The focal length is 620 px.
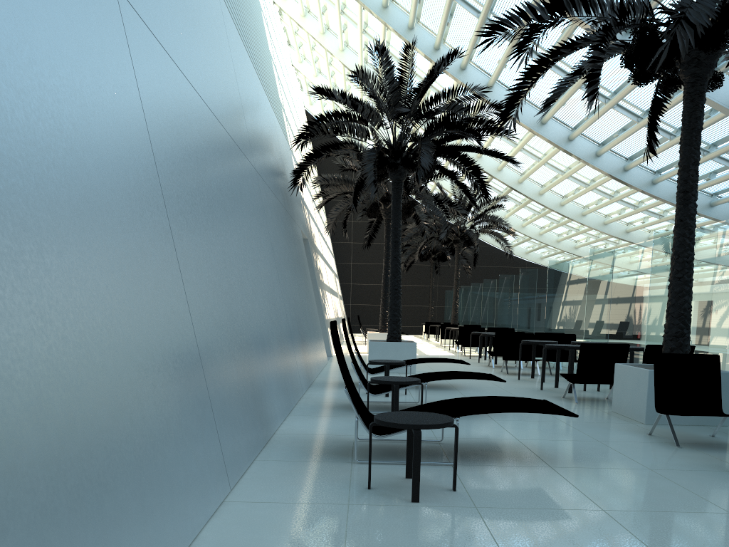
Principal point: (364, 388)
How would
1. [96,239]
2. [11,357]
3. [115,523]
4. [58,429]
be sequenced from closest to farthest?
[11,357] → [58,429] → [115,523] → [96,239]

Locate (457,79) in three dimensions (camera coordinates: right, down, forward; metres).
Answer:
(2.76, -9.19, 18.43)

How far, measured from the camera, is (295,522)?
3.63m

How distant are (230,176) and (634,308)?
8.25 metres

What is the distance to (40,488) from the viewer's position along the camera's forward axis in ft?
6.49

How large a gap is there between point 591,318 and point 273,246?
7084mm

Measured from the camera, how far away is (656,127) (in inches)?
358

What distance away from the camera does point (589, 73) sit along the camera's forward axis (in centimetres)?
670

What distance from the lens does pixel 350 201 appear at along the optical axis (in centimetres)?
1849

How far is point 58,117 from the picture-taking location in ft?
8.71

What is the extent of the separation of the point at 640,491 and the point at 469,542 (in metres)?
1.77

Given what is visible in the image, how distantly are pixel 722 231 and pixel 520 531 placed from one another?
7377 mm

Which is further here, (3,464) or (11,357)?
(11,357)

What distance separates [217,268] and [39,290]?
299 centimetres

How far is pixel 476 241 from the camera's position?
24257 millimetres

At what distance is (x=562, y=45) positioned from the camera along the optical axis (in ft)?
26.4

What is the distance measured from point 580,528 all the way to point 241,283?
12.9 ft

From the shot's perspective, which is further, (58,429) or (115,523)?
(115,523)

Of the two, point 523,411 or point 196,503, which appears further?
point 523,411

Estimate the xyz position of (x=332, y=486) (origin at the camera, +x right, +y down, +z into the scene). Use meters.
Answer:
(-0.22, 0.69, 4.39)

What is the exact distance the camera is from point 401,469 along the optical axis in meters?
4.94

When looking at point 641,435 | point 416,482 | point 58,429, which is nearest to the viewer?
point 58,429

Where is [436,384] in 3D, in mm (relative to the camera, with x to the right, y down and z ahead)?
(1289, -86, 11073)
